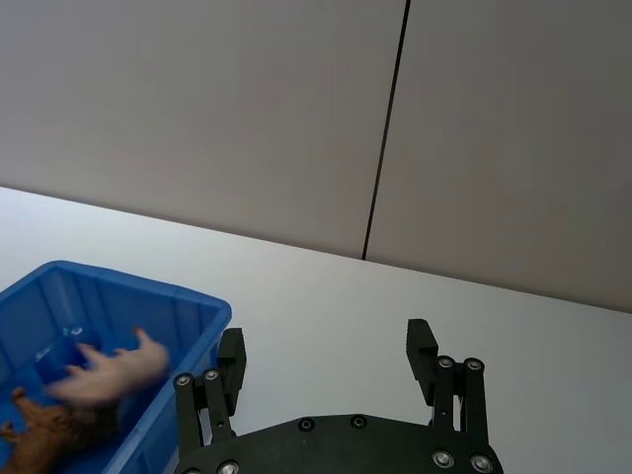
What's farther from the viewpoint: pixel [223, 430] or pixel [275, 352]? pixel [275, 352]
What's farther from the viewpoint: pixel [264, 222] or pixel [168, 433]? pixel [264, 222]
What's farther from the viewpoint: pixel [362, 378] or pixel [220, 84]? pixel [220, 84]
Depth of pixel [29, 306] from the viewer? roughly 31.7cm
